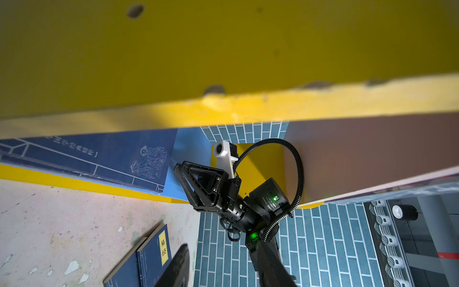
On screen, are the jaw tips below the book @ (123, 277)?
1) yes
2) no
2) no
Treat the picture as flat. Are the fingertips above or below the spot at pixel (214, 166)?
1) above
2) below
2) below
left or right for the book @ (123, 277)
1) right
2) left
2) left
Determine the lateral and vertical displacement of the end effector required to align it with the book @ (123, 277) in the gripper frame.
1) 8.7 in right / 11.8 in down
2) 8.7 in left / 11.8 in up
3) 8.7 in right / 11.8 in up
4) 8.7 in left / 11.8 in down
4) 8.7 in left / 11.8 in down
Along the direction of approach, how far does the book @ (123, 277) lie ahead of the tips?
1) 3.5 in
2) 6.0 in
2) 6.0 in
